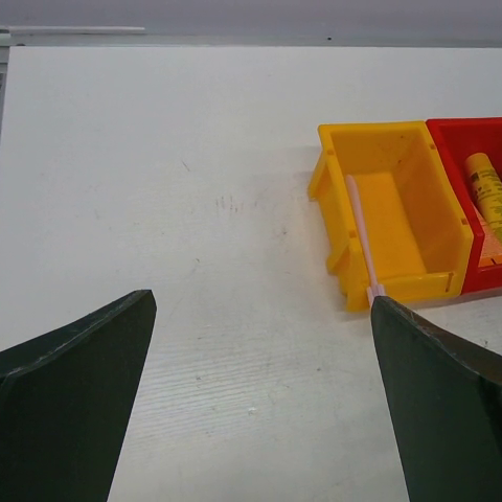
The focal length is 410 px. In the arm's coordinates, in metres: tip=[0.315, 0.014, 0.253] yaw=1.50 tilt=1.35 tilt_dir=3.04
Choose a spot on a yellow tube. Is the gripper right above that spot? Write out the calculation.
Yellow tube: at (494, 203)
Where the gripper would land: (232, 396)
Offset right in the image ≈ 0.272 m
Offset up in the image ≈ 0.204 m
Image right, in the arm's axes = (cos(yaw), sin(yaw)) = (cos(1.50), sin(1.50)) = (0.071, 0.997)
Image up, in the arm's axes = (-sin(yaw), cos(yaw)) = (-0.997, 0.071)
Move = offset right × image right + offset up × image up = 0.272 × (0.071, 0.997) + 0.204 × (-0.997, 0.071) = (-0.184, 0.286) m
New position = tip + move = (0.315, 0.014) + (-0.184, 0.286) = (0.131, 0.300) m
Length of the move = √((-0.184)² + 0.286²) = 0.340 m
Lined up (within 0.02 m)? 0.340 ≥ 0.02, so no
